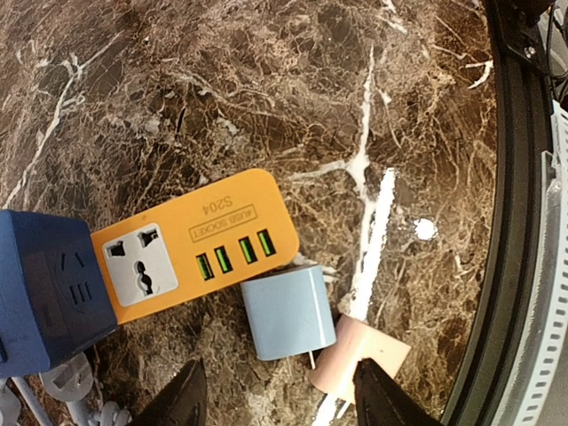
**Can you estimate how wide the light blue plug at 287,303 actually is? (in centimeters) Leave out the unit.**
4.0

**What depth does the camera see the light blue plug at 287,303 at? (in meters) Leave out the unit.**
0.142

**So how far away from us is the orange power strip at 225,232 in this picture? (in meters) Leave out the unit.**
0.142

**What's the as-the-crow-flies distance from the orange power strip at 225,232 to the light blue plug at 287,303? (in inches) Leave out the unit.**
1.8

